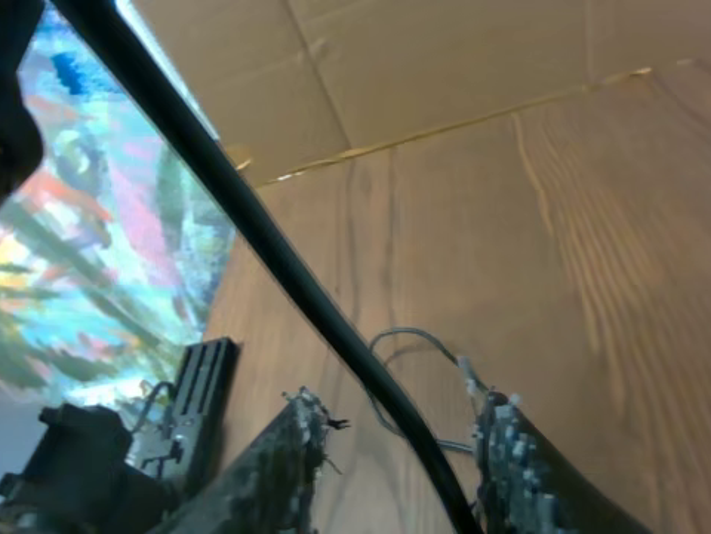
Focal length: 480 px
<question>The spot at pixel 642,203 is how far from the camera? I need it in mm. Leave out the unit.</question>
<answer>510</answer>
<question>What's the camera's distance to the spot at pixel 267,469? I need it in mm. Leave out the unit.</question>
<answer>72</answer>
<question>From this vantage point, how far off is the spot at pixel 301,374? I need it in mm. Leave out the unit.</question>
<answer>526</answer>
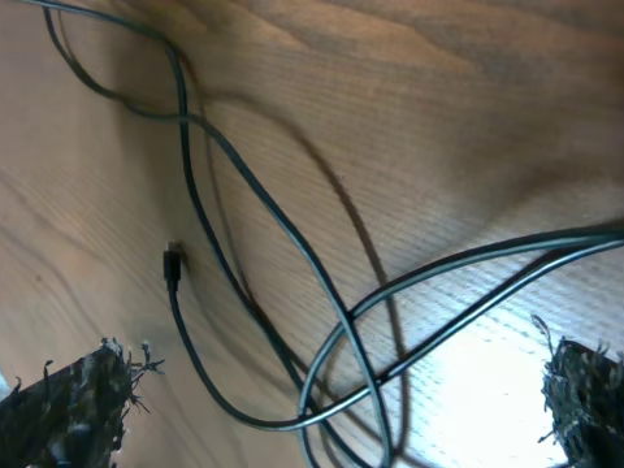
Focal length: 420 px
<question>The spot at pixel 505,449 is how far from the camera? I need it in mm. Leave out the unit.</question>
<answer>153</answer>
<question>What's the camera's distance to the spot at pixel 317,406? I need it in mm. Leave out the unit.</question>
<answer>210</answer>
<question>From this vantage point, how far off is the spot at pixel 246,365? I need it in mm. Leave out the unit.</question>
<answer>242</answer>
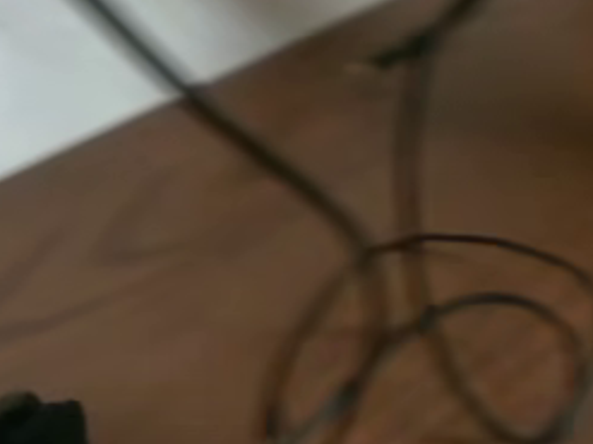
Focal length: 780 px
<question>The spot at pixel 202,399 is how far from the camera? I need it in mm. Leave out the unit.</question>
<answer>433</answer>
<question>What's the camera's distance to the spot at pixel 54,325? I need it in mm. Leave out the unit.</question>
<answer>470</answer>
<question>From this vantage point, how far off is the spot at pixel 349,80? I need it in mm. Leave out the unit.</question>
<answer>639</answer>
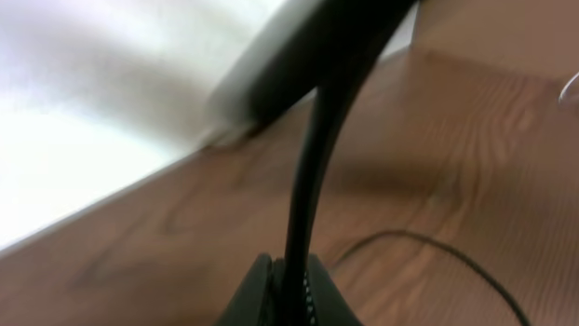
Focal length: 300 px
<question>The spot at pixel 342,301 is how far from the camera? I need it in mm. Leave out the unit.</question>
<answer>66</answer>
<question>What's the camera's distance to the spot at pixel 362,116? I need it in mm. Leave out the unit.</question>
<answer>557</answer>
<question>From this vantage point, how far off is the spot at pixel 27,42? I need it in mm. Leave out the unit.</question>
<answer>272</answer>
